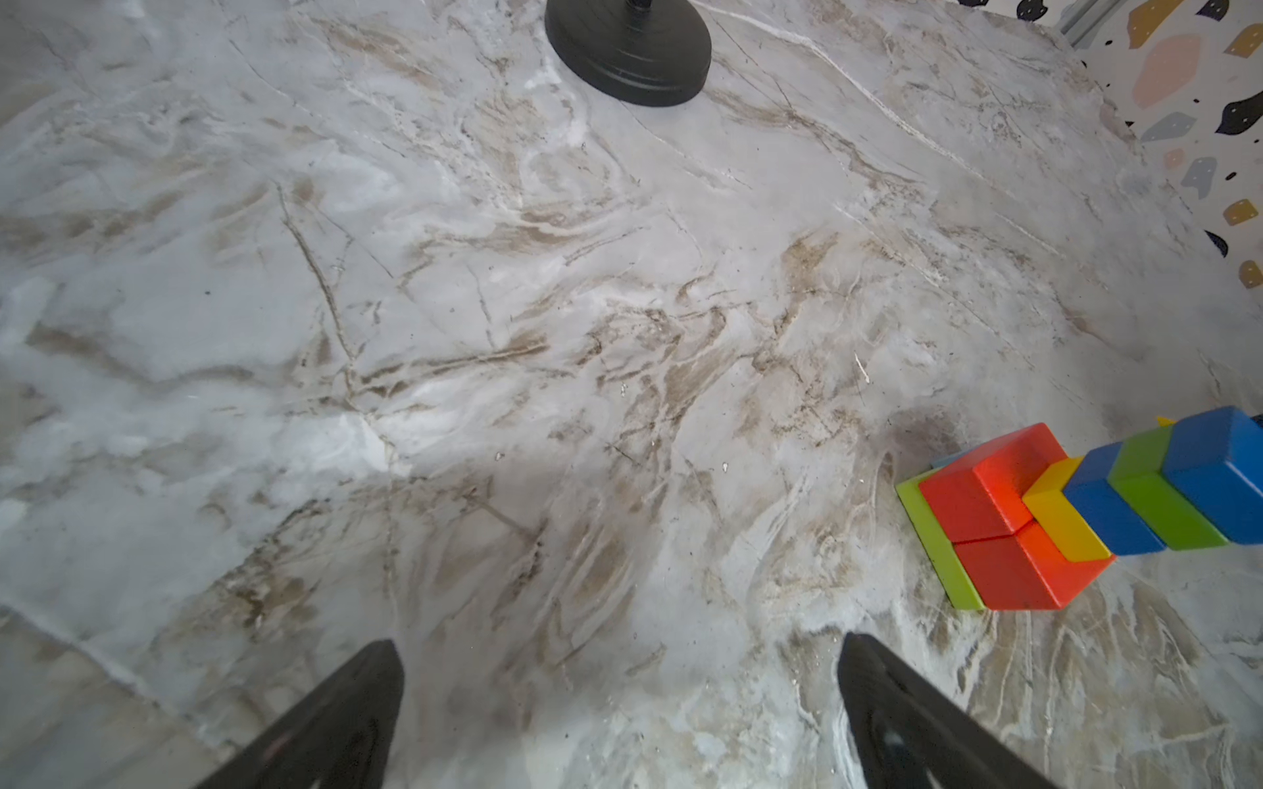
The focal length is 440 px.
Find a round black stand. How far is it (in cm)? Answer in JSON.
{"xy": [629, 48], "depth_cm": 28.0}
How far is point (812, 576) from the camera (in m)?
0.20
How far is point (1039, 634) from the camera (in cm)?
22.5
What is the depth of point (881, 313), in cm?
27.8
